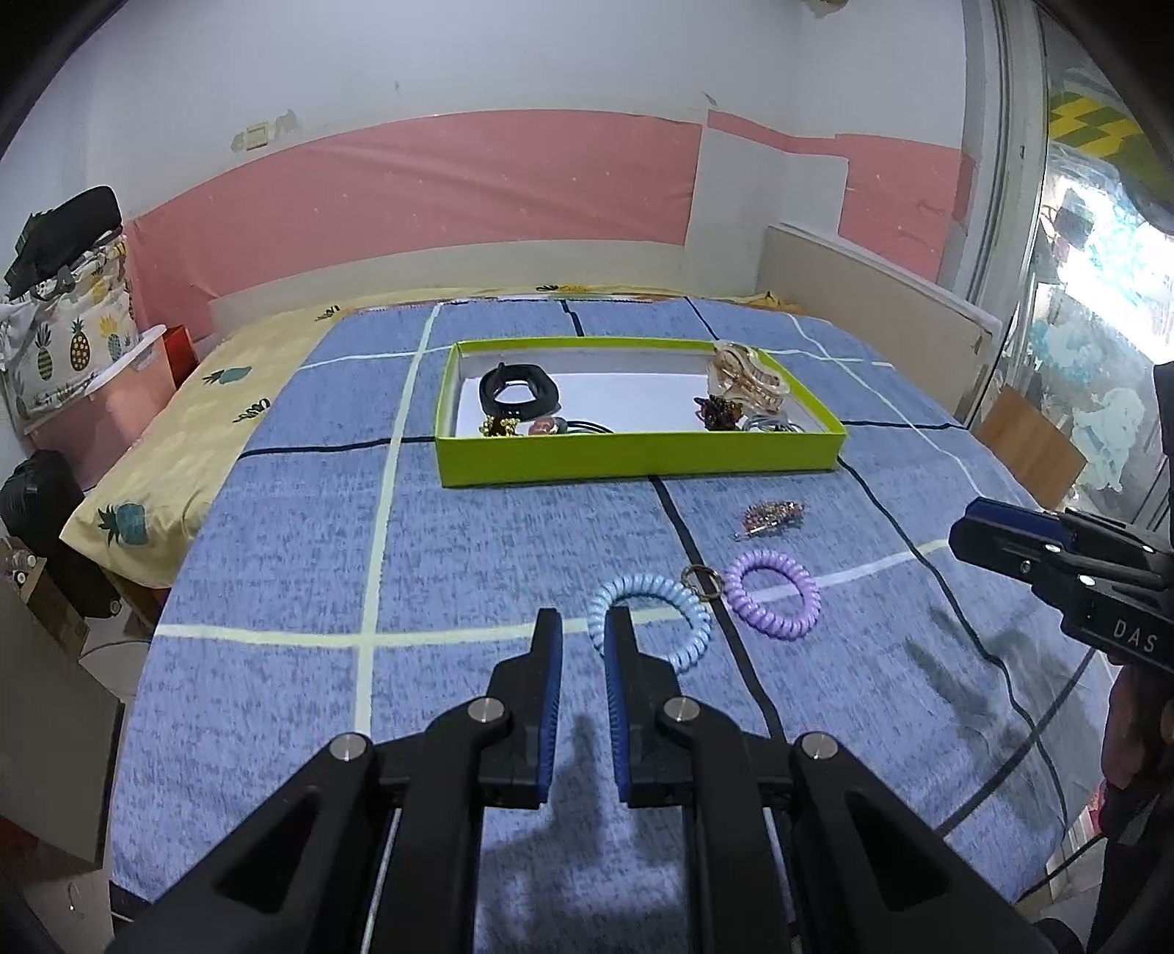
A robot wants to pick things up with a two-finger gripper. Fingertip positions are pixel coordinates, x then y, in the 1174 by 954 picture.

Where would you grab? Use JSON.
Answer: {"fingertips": [[710, 556], [833, 630]]}

